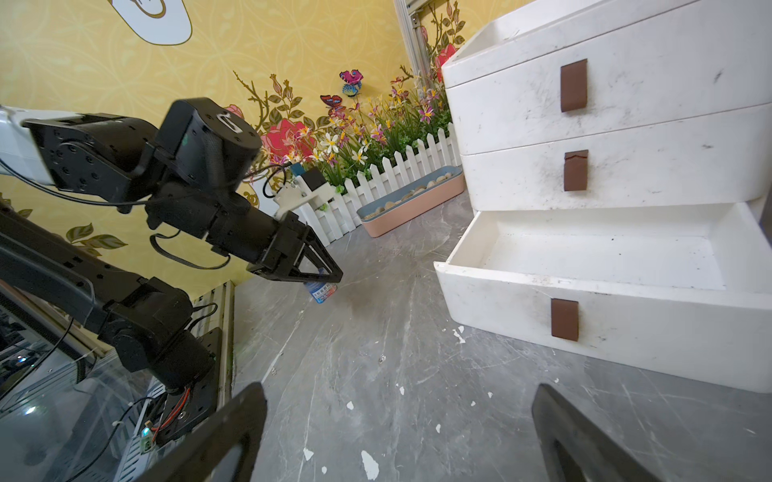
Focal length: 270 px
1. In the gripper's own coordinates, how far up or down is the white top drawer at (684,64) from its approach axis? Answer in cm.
up by 10.9 cm
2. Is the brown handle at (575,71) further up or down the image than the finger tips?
up
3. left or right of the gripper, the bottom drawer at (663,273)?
right
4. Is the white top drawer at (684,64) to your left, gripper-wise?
no
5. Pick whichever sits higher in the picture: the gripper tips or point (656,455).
the gripper tips
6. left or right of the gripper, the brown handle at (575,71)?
right
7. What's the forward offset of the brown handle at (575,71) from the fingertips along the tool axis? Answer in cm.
approx. 20.7 cm
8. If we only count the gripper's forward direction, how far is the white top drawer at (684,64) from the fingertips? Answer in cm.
approx. 17.3 cm
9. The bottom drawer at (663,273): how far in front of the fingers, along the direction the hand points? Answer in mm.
approx. 184 mm
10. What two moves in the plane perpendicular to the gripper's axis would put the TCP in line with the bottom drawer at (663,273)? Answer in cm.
right by 28.6 cm, then down by 6.9 cm
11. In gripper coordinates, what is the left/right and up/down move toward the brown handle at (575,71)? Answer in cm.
right by 15.3 cm, then up by 10.7 cm
